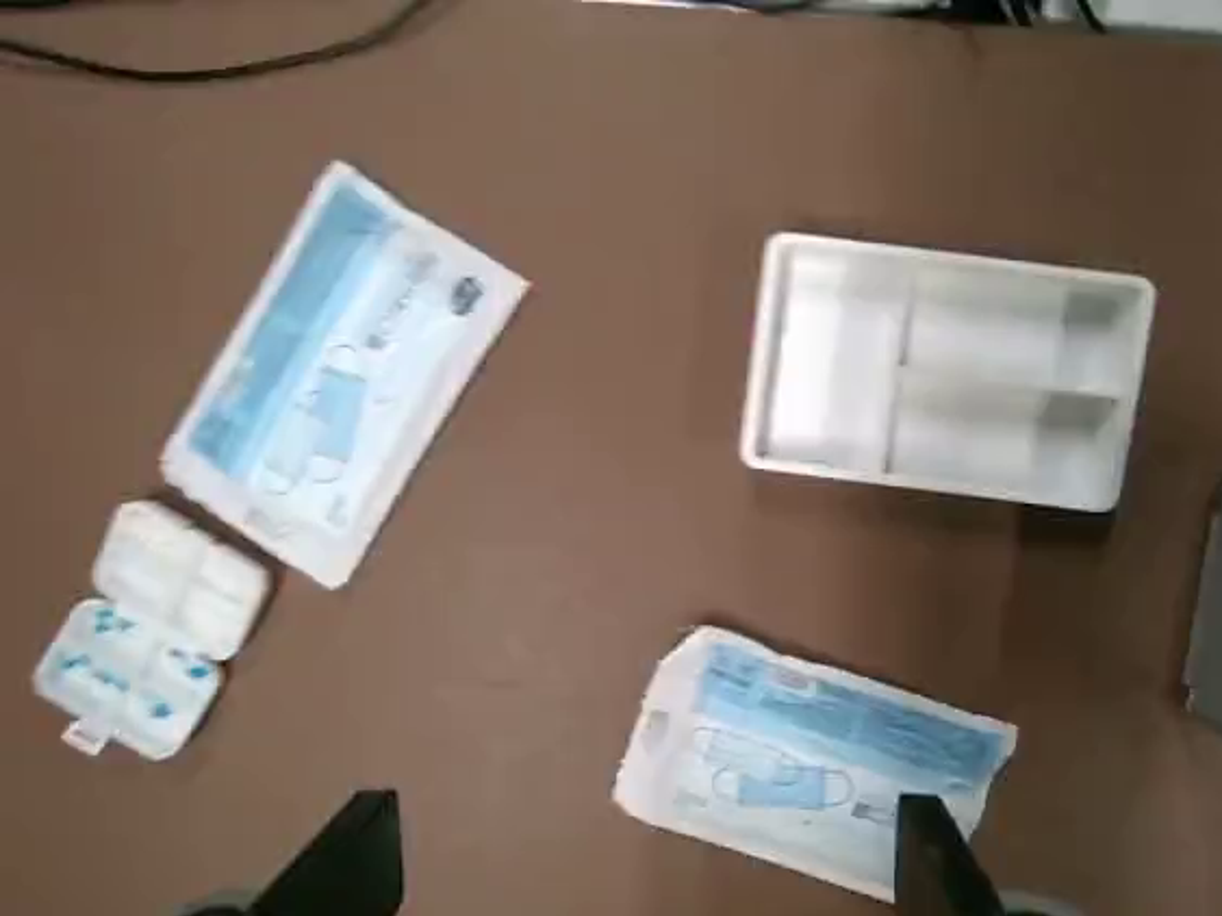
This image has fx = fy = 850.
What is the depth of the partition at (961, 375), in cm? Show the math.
Actual span ≈ 24.1 cm
Edge pixels: (752, 349), (1138, 397)
Apparent span = √((1138 - 752)² + (397 - 349)²) = 389 px
Distance = focal length · actual span / apparent span = 850 · 24.1 / 389 = 52.7 cm
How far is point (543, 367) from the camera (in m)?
0.557
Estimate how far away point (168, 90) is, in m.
0.548
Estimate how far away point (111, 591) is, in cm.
57.4
